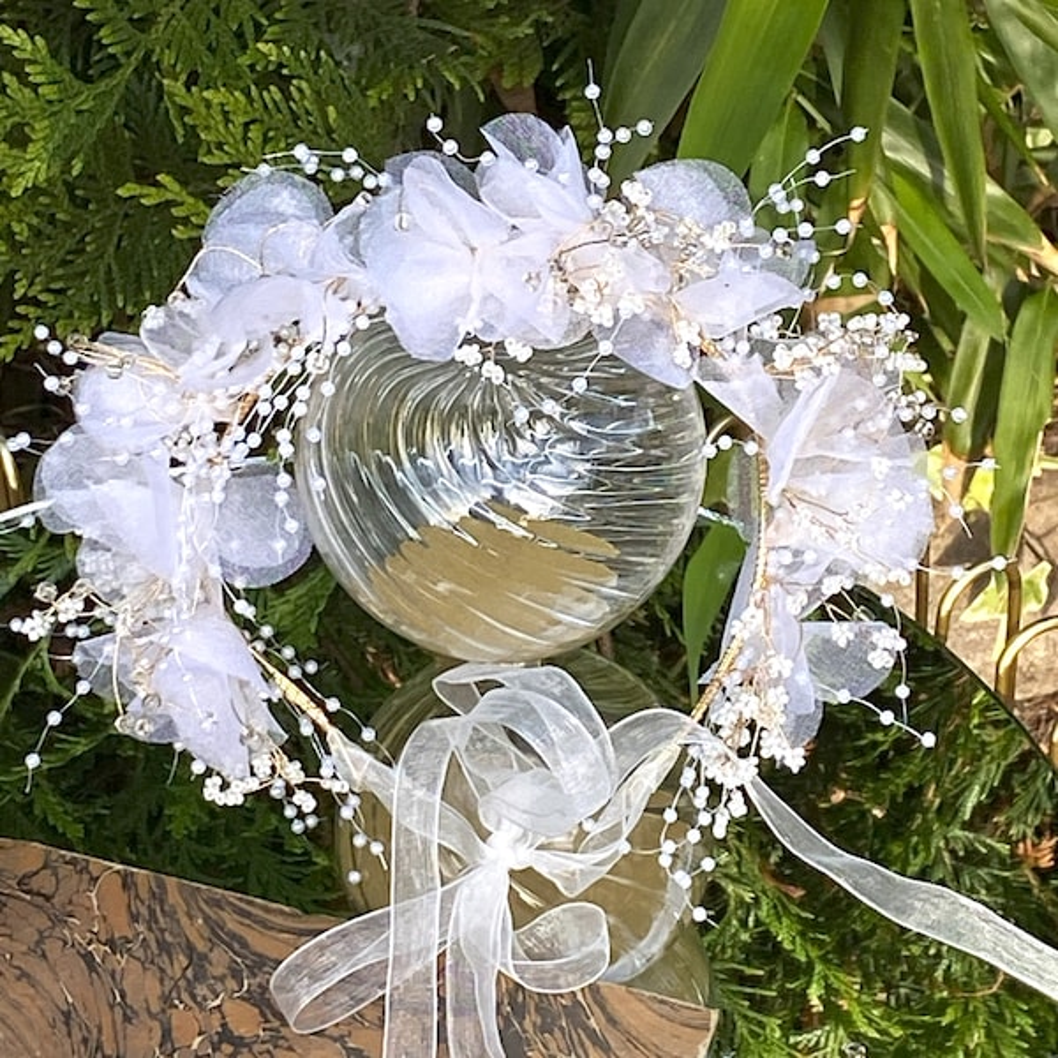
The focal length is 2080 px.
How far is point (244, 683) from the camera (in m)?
0.63
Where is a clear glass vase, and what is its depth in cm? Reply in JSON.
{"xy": [499, 494], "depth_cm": 62.4}
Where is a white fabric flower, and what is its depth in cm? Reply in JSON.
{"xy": [831, 475], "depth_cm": 61.4}
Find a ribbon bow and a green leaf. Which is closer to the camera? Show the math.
Ribbon bow: at (494, 831), depth ~ 64.9 cm
Green leaf: at (709, 589), depth ~ 76.3 cm
Compare the depths: 64.9 < 76.3
Answer: ribbon bow
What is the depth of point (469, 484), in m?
0.63
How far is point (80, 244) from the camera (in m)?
0.87
